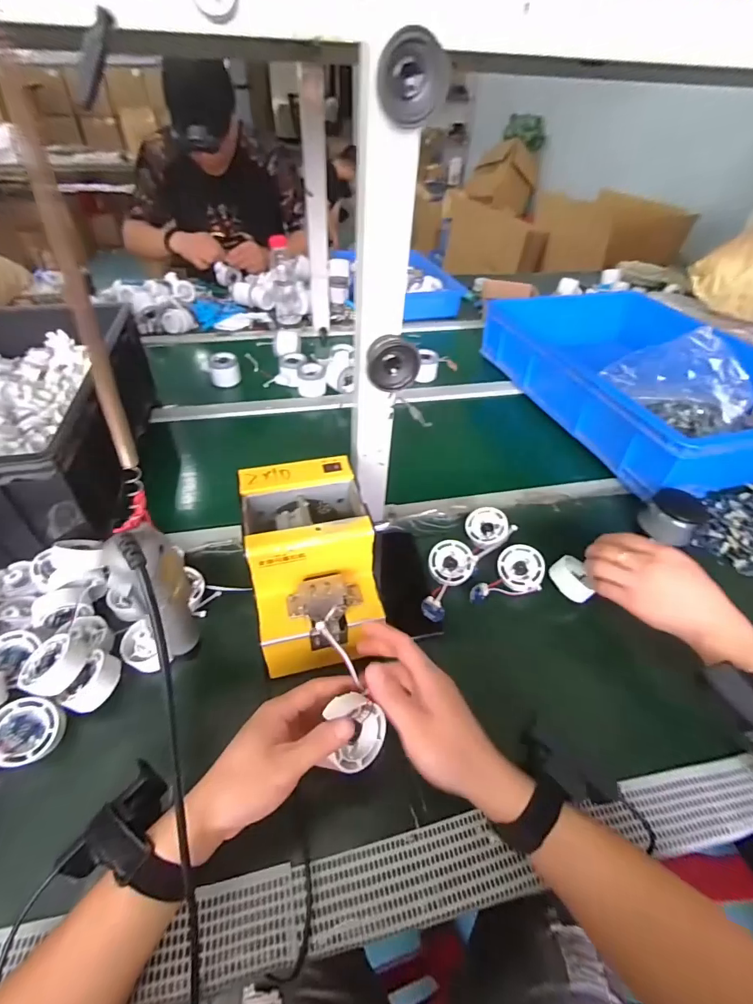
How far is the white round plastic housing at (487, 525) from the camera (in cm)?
60.2
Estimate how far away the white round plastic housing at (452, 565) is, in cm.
55.1
